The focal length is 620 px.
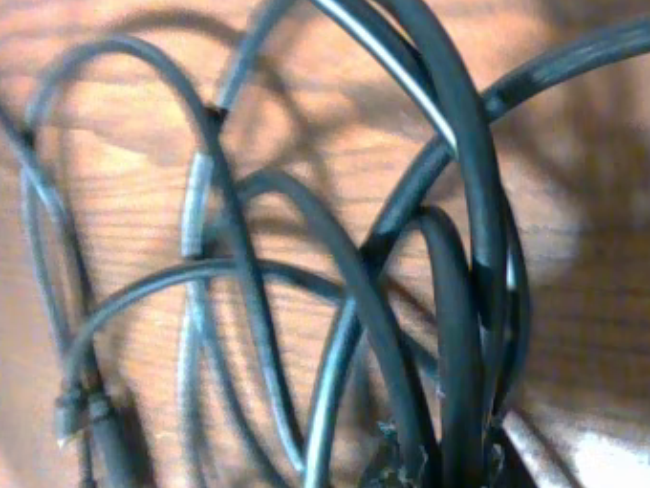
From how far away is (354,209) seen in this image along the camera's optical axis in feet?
0.44

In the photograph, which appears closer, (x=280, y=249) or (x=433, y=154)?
(x=433, y=154)

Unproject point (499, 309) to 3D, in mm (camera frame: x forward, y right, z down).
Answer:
(89, 26, 10)

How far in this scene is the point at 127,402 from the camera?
21.8 centimetres

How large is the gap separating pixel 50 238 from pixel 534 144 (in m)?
0.19

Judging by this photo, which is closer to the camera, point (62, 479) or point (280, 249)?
point (280, 249)

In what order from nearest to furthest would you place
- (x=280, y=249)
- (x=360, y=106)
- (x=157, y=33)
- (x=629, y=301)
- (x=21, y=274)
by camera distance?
(x=629, y=301)
(x=360, y=106)
(x=280, y=249)
(x=157, y=33)
(x=21, y=274)

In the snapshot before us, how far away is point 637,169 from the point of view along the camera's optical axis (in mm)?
90

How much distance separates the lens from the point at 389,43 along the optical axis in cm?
9.8

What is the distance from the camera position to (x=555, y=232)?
0.10 meters

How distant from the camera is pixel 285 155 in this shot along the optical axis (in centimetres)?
14.6

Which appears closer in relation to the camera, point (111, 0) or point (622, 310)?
point (622, 310)

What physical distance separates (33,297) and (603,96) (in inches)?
9.11

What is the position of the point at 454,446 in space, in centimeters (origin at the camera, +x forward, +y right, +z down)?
(7.8, 1.7, 2.6)

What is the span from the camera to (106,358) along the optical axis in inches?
8.84

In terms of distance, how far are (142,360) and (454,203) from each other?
13.0 cm

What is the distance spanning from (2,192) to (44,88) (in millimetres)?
59

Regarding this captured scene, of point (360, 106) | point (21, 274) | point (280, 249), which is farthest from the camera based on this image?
point (21, 274)

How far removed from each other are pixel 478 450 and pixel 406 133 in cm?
6.5

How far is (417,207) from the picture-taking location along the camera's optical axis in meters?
0.11

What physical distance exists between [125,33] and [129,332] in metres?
0.09

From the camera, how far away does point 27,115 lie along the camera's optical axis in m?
0.24

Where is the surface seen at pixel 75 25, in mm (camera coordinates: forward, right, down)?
(205, -75, -67)
